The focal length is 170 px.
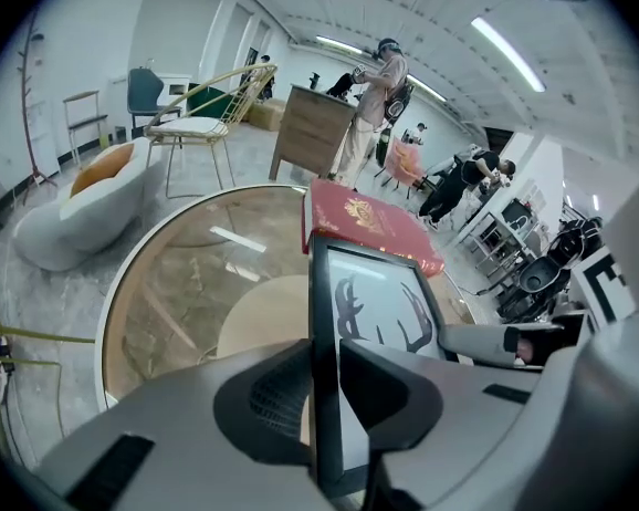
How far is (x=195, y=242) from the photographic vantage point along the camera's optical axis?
20.7 cm

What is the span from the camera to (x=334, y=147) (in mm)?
1065

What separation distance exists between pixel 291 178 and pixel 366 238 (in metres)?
1.440

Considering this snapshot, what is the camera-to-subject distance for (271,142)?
223.8 centimetres

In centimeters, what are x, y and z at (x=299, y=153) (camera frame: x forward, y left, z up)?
(112.0, 15.3, 75.3)

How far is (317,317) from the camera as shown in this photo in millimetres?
110

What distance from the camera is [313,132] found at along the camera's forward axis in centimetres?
101.3

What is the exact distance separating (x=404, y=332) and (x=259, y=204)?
295 millimetres

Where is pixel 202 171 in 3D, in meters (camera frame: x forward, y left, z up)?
(1.084, 0.910, 0.651)

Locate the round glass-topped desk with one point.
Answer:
(176, 293)

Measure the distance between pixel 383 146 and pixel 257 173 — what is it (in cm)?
116.5

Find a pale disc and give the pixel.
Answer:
(260,320)

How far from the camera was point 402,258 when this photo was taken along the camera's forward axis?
220mm

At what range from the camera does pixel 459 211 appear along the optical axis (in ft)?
8.287

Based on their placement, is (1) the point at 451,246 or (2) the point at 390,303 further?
(1) the point at 451,246

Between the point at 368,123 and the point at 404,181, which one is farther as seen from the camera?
the point at 404,181

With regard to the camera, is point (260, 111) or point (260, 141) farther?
point (260, 111)

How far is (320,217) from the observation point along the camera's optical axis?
0.210 metres

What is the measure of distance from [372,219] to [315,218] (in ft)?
0.377
